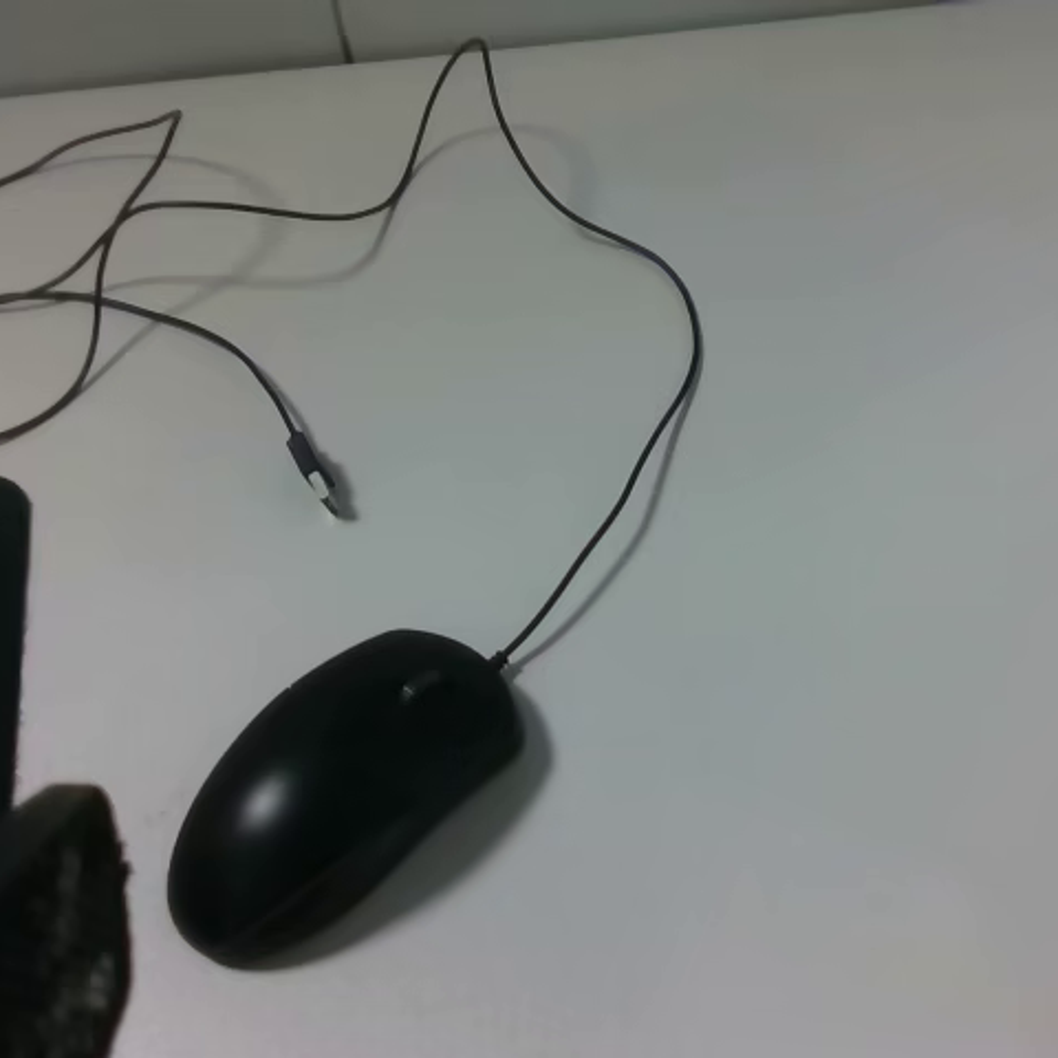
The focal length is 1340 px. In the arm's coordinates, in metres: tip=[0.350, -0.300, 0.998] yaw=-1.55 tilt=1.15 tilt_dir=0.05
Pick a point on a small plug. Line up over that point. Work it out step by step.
Small plug: at (303, 450)
Going straight down, the gripper lands: below the picture
Error right in the picture ~ -0.107 m
Error up in the picture ~ 0.288 m
Picture right, in the arm's axes = (cos(yaw), sin(yaw)) = (cos(-1.55), sin(-1.55)) = (0.021, -1.000)
Picture up, in the arm's axes = (-sin(yaw), cos(yaw)) = (1.000, 0.021)
Move = error right * picture right + error up * picture up = -0.107 * (0.021, -1.000) + 0.288 * (1.000, 0.021) = (0.286, 0.113) m
New position = tip + move = (0.350, -0.300) + (0.286, 0.113) = (0.636, -0.187) m
Length of the move = sqrt(0.286**2 + 0.113**2) = 0.308 m
Lined up before the move (within 0.02 m)? 0.308 >= 0.02, so no
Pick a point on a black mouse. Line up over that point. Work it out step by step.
Black mouse: at (355, 761)
Going straight down, the gripper lands: below the picture
Error right in the picture ~ -0.073 m
Error up in the picture ~ 0.149 m
Picture right, in the arm's axes = (cos(yaw), sin(yaw)) = (cos(-1.55), sin(-1.55)) = (0.021, -1.000)
Picture up, in the arm's axes = (-sin(yaw), cos(yaw)) = (1.000, 0.021)
Move = error right * picture right + error up * picture up = -0.073 * (0.021, -1.000) + 0.149 * (1.000, 0.021) = (0.147, 0.076) m
New position = tip + move = (0.350, -0.300) + (0.147, 0.076) = (0.497, -0.224) m
Length of the move = sqrt(0.147**2 + 0.076**2) = 0.165 m
Lined up before the move (within 0.02 m)? 0.165 >= 0.02, so no
